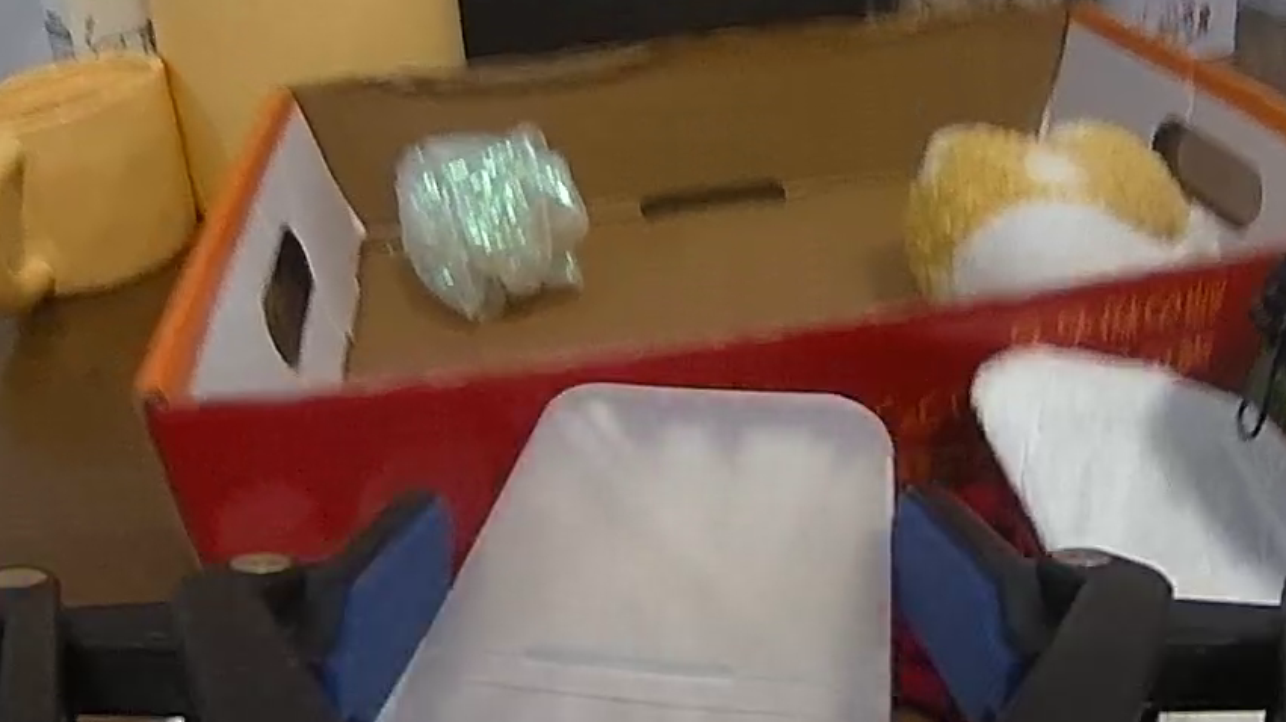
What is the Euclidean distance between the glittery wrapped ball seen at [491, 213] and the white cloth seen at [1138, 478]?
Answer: Close to 219 millimeters.
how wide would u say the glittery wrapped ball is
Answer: roughly 64 millimeters
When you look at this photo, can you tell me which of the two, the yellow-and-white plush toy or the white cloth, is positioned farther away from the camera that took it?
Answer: The yellow-and-white plush toy is further.
